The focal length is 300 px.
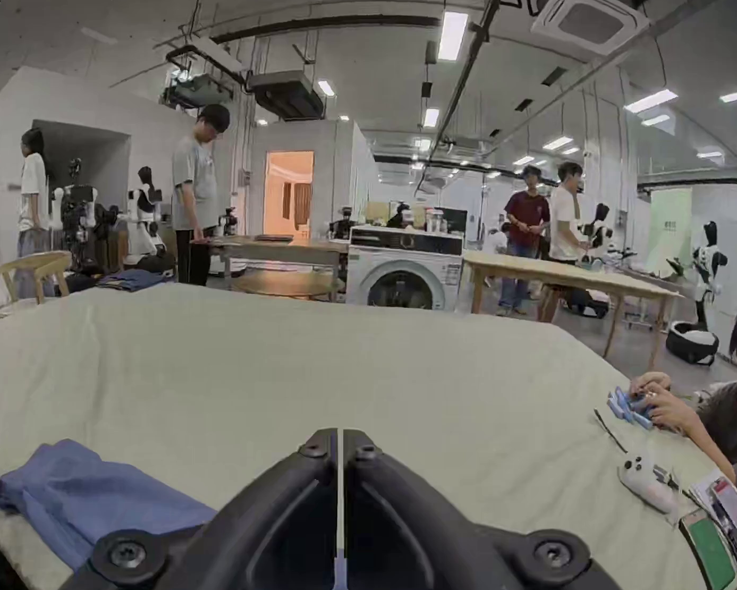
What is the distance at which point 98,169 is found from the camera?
3650 millimetres

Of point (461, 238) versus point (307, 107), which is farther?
point (307, 107)

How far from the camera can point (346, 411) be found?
485 millimetres

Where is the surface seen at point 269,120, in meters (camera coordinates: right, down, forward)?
(-2.216, -4.096, 6.037)

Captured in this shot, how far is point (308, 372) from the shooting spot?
59.9 cm

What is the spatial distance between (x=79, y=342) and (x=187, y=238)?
1348 mm

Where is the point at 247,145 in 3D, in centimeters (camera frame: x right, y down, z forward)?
(-264.1, -336.3, 586.4)

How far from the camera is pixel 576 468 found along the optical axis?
13.78 inches

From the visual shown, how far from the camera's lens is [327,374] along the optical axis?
1.978 ft

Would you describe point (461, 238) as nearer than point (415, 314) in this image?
No

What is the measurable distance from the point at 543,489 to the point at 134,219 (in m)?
4.393

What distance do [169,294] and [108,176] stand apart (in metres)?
5.014

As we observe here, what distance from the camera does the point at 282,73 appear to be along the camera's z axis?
14.150 ft

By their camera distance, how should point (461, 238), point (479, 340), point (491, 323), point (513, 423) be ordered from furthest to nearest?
point (461, 238) → point (491, 323) → point (479, 340) → point (513, 423)

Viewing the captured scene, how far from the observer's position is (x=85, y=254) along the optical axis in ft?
7.016

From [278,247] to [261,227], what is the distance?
5.352 metres

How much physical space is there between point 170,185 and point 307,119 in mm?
3258

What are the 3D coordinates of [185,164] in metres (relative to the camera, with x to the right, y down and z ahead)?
(-1.119, -0.826, 1.537)

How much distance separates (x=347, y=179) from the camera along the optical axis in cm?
613.5

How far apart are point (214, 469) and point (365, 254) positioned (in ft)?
4.311

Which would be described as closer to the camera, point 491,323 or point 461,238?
point 491,323

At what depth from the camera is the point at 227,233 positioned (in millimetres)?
3747

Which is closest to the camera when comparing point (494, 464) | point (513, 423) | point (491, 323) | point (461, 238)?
point (494, 464)
